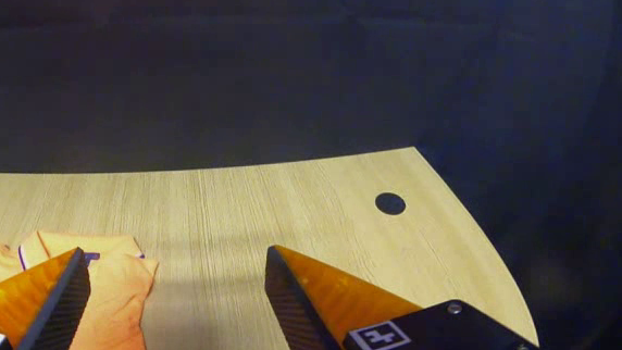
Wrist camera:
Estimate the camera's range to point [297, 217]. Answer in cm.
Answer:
Looks like 51.0 cm.
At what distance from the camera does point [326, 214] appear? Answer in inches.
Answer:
Depth: 20.6 in.
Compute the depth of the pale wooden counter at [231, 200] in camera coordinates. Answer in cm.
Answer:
51.8 cm.
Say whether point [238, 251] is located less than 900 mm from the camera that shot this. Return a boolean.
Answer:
true
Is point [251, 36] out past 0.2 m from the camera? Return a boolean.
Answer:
true
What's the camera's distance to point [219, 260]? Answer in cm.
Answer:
I'd say 42.9 cm.
